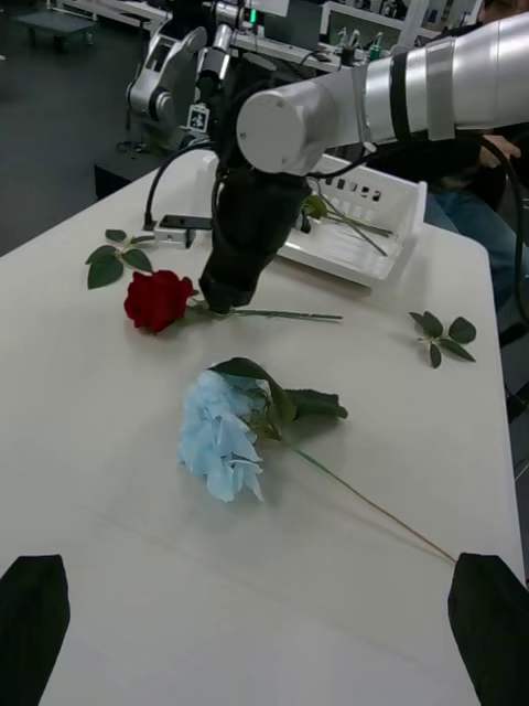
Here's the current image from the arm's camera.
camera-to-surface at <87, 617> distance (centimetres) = 32
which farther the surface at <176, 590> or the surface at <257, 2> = surface at <257, 2>
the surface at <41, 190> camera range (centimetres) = 235
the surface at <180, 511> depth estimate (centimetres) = 39
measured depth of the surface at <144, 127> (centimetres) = 208
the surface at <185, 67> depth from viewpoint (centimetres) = 192
